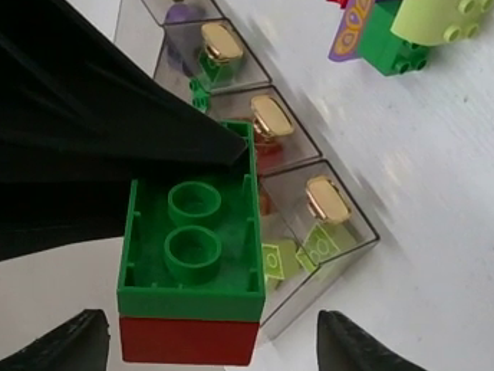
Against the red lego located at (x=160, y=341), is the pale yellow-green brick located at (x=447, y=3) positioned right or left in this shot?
right
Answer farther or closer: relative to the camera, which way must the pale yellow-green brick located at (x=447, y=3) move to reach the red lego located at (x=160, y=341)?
closer
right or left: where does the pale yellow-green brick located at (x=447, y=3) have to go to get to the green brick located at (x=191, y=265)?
left
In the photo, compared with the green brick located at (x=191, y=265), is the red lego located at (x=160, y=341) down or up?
down
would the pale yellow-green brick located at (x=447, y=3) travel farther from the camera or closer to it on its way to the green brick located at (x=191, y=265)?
closer
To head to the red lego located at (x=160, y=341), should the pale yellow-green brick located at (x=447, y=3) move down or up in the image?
down
